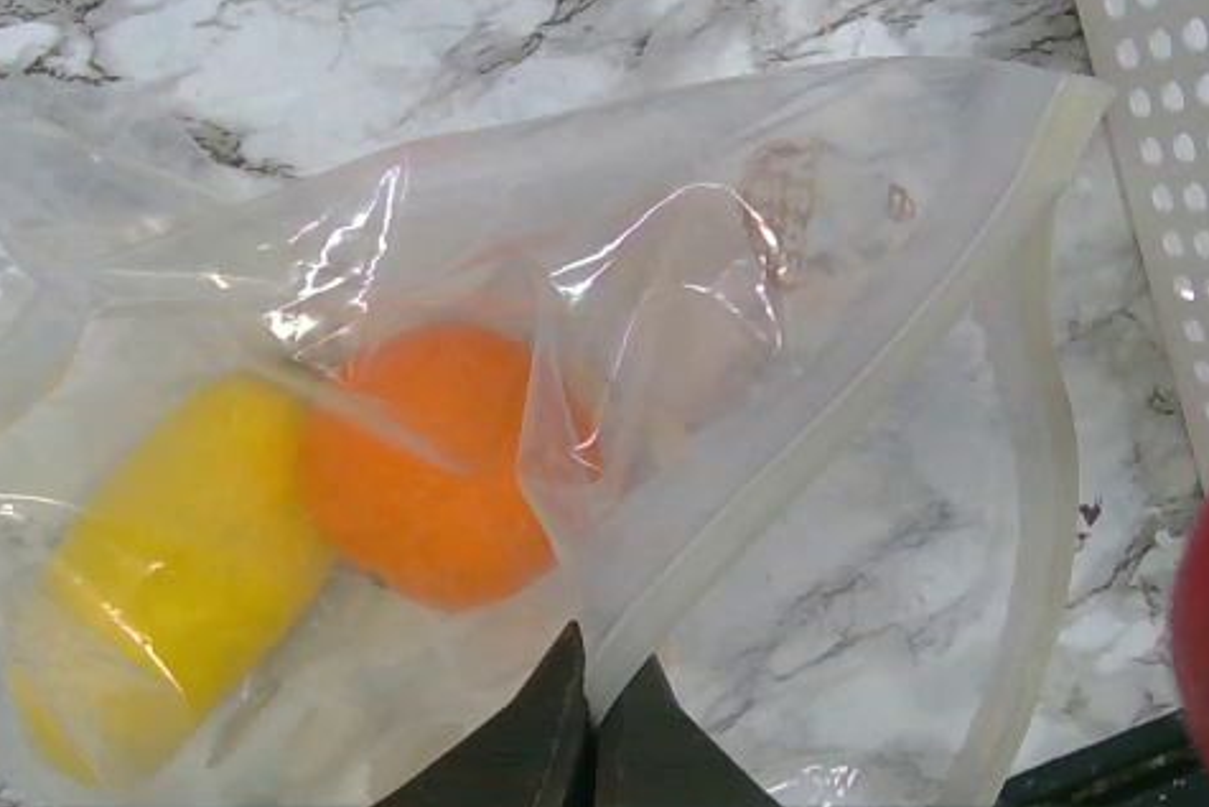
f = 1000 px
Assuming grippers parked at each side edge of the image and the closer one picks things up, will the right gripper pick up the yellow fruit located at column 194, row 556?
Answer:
no
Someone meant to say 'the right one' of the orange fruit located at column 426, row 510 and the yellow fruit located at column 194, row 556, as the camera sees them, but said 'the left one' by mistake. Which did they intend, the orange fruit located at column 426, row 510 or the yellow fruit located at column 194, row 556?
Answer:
the orange fruit
